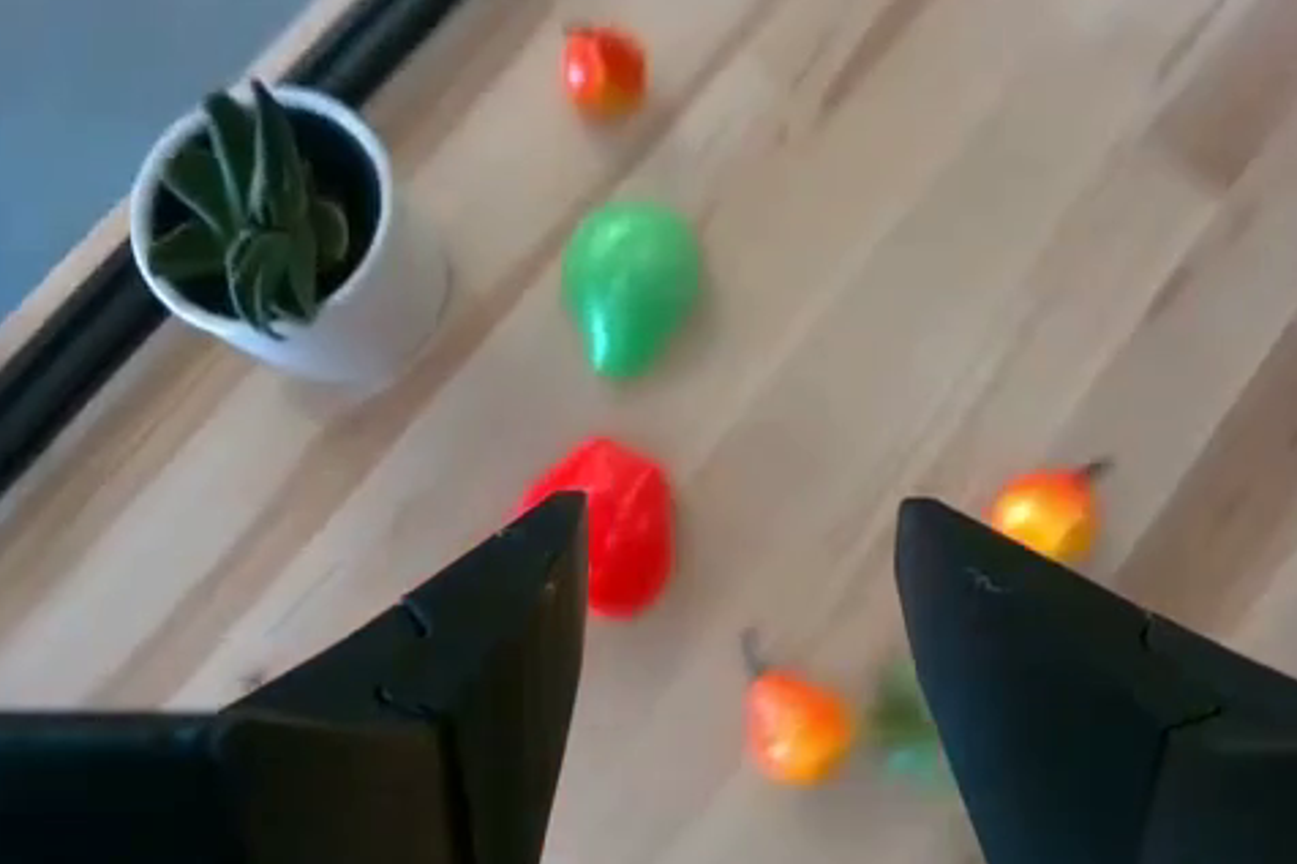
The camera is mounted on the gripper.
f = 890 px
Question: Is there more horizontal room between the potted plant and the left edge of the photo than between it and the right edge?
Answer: no

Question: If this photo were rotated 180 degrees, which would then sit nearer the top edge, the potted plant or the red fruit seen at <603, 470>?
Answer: the red fruit

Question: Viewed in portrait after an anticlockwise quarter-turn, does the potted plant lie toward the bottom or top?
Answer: bottom

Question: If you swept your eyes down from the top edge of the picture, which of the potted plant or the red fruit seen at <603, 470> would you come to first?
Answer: the potted plant

